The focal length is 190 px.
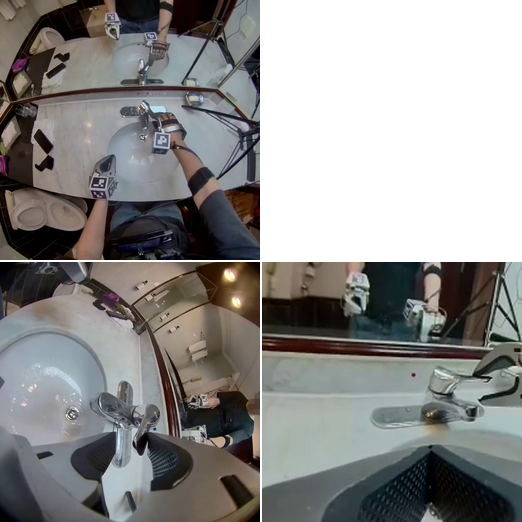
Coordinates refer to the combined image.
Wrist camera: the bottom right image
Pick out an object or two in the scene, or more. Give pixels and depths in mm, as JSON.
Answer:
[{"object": "faucet", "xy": [443, 399], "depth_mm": 355}]

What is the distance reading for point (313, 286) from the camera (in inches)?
69.39

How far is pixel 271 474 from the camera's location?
0.259 metres

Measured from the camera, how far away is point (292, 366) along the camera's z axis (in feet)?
1.318

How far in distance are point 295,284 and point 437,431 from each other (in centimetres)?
173.5

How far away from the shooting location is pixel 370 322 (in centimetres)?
100.8

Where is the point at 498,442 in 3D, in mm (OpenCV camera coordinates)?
(208, 111, 352)

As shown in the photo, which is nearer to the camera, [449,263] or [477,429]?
[477,429]

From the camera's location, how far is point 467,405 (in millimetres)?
295

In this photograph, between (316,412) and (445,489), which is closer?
(445,489)

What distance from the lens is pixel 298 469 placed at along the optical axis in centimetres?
27.7

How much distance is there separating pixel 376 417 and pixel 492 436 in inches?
9.53

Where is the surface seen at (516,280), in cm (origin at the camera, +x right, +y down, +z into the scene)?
(69.3, -61.4, 80.7)

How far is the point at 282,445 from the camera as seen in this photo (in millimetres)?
310

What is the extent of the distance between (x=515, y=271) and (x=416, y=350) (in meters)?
0.930

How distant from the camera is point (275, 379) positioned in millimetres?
407

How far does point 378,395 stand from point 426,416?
0.426 ft

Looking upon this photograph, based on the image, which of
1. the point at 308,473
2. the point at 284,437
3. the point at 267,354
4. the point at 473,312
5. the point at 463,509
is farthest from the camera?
the point at 473,312
